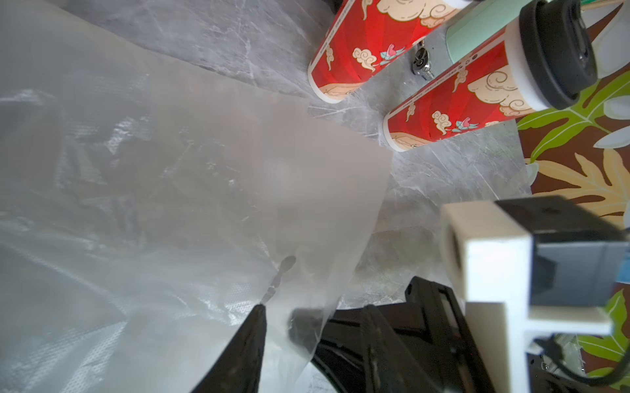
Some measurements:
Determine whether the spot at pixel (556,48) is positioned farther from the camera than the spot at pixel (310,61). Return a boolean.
false

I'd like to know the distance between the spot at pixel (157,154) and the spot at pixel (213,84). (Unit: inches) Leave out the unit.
3.3

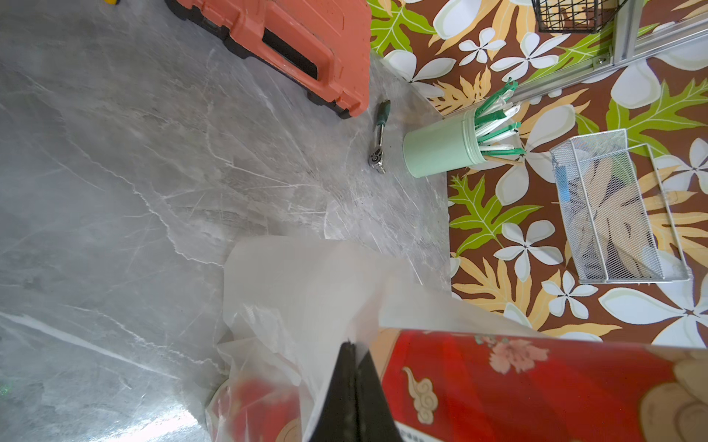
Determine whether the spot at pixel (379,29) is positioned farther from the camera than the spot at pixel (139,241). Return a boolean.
true

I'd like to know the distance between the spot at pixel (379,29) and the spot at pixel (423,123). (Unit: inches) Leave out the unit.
9.3

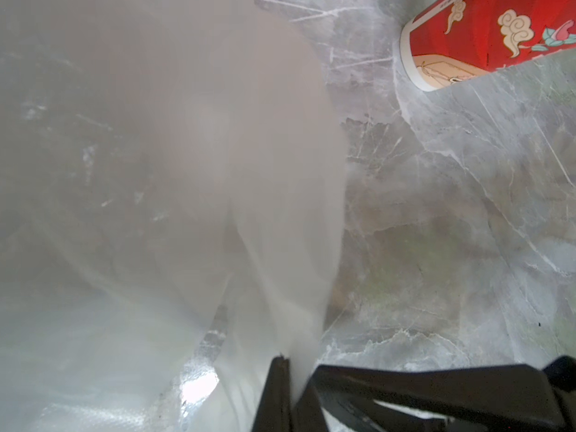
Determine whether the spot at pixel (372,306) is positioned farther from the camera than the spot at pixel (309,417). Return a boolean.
true

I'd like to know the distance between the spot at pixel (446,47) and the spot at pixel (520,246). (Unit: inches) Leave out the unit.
9.4

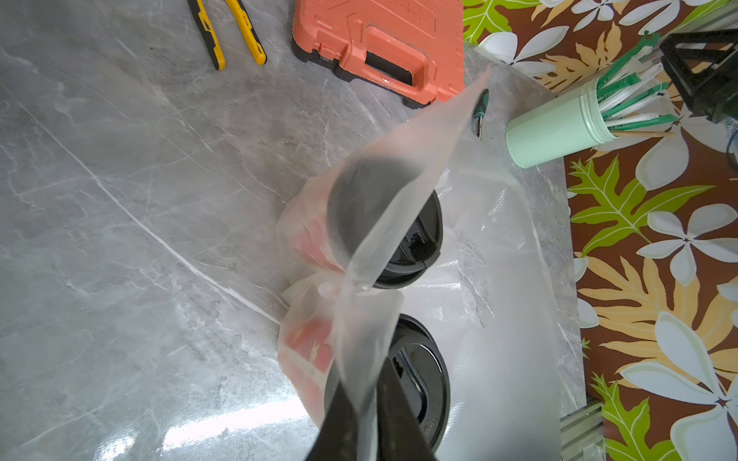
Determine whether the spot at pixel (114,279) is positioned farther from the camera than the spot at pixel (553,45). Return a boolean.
false

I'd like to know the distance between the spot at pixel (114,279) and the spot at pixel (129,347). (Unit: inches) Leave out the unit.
2.3

